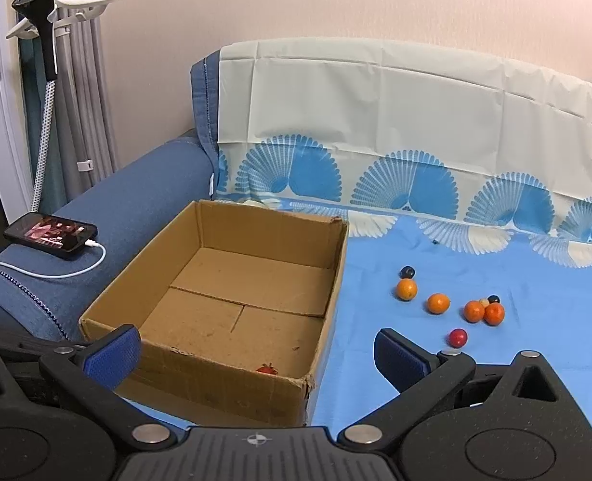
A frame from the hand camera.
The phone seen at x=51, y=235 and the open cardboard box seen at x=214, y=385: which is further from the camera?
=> phone
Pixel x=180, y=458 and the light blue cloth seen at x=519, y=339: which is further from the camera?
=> light blue cloth seen at x=519, y=339
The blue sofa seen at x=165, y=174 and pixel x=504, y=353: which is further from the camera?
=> blue sofa seen at x=165, y=174
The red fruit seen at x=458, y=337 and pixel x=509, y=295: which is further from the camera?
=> pixel x=509, y=295
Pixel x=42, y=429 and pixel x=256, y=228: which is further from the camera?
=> pixel x=256, y=228
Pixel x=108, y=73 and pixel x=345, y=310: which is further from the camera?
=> pixel x=108, y=73
